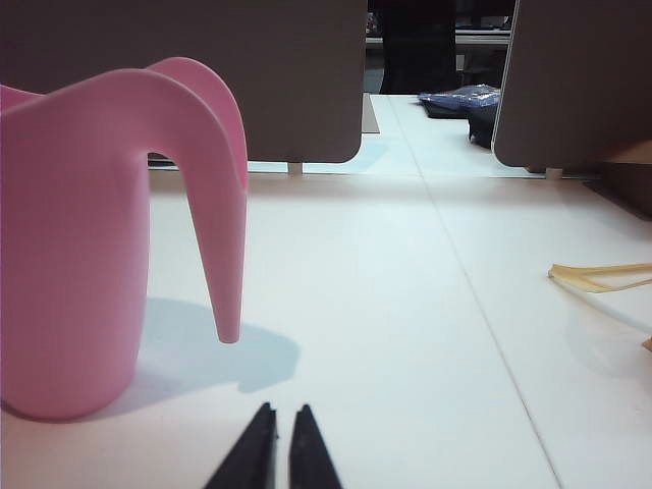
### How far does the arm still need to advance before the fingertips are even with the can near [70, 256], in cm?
14.0 centimetres.

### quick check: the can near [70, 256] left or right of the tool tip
Left.

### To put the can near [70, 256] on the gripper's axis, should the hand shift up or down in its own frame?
Down.

